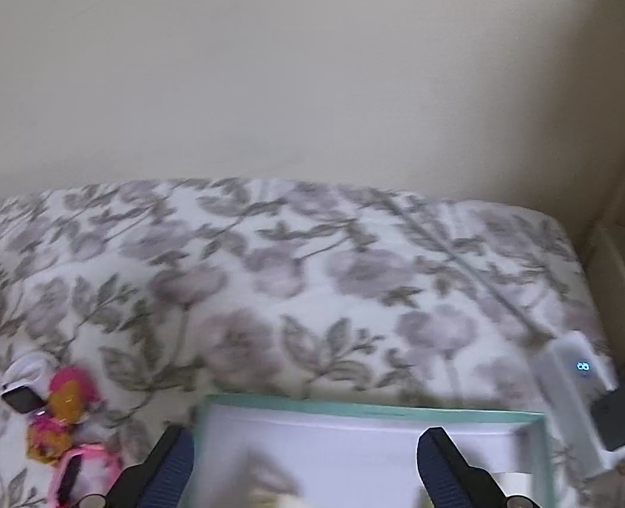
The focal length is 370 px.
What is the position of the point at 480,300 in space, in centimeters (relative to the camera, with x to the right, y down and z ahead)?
(14.6, 3.5, 29.5)

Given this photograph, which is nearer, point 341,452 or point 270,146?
point 341,452

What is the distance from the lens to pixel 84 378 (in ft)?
0.703

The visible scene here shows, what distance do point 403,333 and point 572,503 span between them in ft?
0.632

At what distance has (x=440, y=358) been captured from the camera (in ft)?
0.839

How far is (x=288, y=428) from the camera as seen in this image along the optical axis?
0.706ft

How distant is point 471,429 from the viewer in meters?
0.207

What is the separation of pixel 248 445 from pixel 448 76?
37.9cm

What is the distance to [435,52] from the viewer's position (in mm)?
317

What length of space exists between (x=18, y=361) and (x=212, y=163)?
0.293 metres

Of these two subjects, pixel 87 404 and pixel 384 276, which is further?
pixel 384 276

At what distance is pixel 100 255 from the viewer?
32.8cm

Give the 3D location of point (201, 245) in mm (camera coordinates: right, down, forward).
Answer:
(-103, -10, 335)

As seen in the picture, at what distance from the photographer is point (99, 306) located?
286 millimetres

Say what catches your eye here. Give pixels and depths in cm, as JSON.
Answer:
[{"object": "tray", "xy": [372, 409], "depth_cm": 20.3}, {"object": "bed", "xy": [235, 281], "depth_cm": 30.4}, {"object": "plain cream wall", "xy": [235, 60], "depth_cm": 33.9}]

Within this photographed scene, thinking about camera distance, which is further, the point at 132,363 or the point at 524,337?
the point at 524,337

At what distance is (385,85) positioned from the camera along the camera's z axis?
0.347 m

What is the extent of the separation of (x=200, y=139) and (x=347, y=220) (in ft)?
0.626
